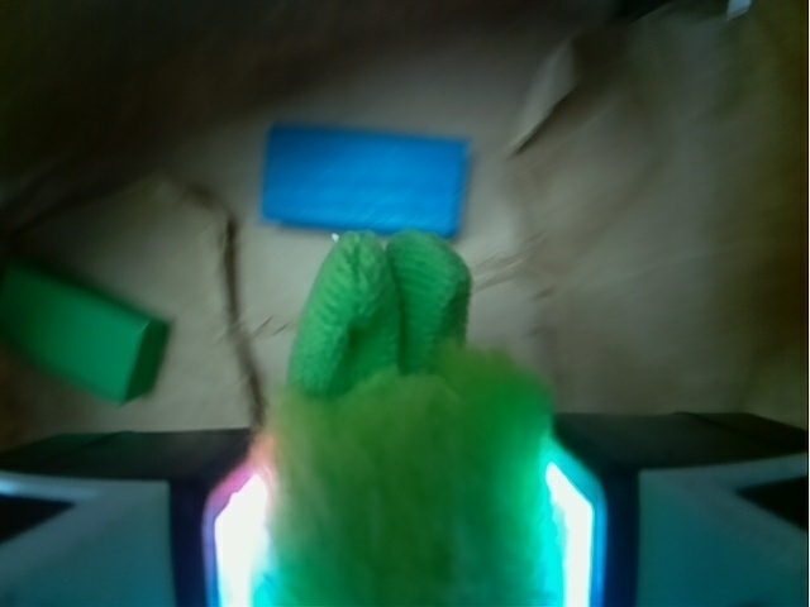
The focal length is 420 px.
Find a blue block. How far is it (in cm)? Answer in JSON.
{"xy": [338, 180], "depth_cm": 12.7}
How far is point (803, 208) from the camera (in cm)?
12.7
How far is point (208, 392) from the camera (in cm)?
14.6
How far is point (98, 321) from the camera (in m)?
0.135
